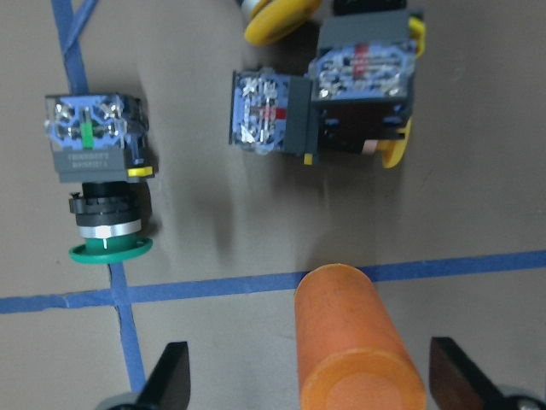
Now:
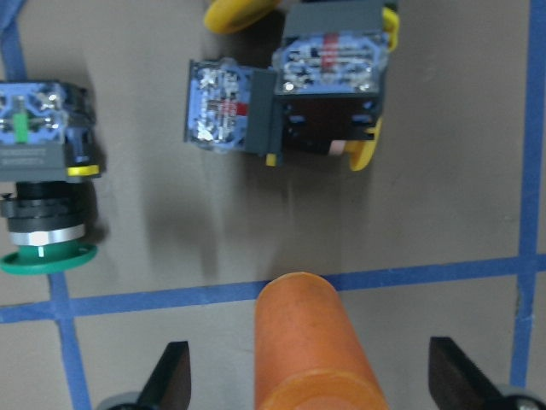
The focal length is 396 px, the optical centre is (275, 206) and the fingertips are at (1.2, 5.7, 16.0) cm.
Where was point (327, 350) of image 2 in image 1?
[365, 332]
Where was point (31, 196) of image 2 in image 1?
[96, 195]
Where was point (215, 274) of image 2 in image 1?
[257, 265]
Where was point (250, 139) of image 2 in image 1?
[288, 141]
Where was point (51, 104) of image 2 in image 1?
[112, 114]
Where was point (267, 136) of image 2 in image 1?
[304, 137]
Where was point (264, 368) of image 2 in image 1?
[305, 349]
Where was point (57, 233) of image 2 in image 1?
[118, 227]
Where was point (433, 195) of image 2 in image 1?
[465, 190]
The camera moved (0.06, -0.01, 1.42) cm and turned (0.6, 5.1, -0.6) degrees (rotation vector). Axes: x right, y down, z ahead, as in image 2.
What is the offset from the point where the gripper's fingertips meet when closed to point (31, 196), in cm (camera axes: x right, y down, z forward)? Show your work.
In image 1: (96, 195)
Lens distortion: small
Without the rotation = (96, 195) rotated by (-0.6, -5.1, 0.6) degrees = (52, 197)
Parallax in x = 52 - 31 = 21 px
Pixels from centre = 52 - 275 = -223 px
Depth = (focal length * move right - pixels from centre * move ahead) / parallax = (396 * 0.06 - (-223) * 1.42) / 21 = (23.76 - (-316.66)) / 21 = 340.42 / 21 = 16.2 cm
Right of the camera = (x - centre x) * depth / focal length = (31 - 275) * 16.2 / 396 = -10.0 cm
Down from the camera = (y - centre y) * depth / focal length = (196 - 206) * 16.2 / 396 = -0.4 cm
From the fingertips = (right, down, depth) - fingertips = (-10.0, -0.4, 16.2) - (1.2, 5.7, 16.0) = (-11.2, -6.1, 0.2) cm
Would closing now pinch that exact spot? no
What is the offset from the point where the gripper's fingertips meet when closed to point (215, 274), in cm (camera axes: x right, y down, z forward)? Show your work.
In image 1: (257, 265)
Lens distortion: small
Without the rotation = (257, 265) rotated by (-0.6, -5.1, 0.6) degrees = (221, 269)
Parallax in x = 221 - 215 = 6 px, too small to triangulate
Depth by eye ~ 20.0 cm
Right of the camera = (x - centre x) * depth / focal length = (215 - 275) * 20.0 / 396 = -3.0 cm
Down from the camera = (y - centre y) * depth / focal length = (274 - 206) * 20.0 / 396 = 3.4 cm
From the fingertips = (right, down, depth) - fingertips = (-3.0, 3.4, 20.0) - (1.2, 5.7, 16.0) = (-4.2, -2.3, 4.0) cm
Would closing now pinch that exact spot? no
